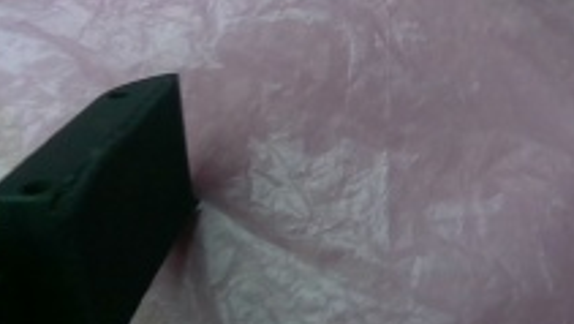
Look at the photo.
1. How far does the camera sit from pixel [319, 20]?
~118 mm
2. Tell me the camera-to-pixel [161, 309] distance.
~105 mm
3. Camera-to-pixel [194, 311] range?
~107 mm
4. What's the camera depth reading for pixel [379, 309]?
~102 mm
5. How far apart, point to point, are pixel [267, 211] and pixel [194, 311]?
~21 mm
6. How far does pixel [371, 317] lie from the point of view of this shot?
~102 mm
